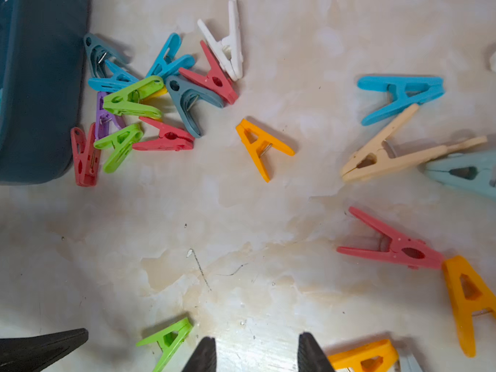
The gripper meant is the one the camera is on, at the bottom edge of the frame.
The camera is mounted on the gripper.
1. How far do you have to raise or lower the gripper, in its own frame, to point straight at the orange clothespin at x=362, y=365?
6.3 cm down
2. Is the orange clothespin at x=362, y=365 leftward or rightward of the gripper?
Right
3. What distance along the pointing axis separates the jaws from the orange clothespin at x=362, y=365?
3.7 cm
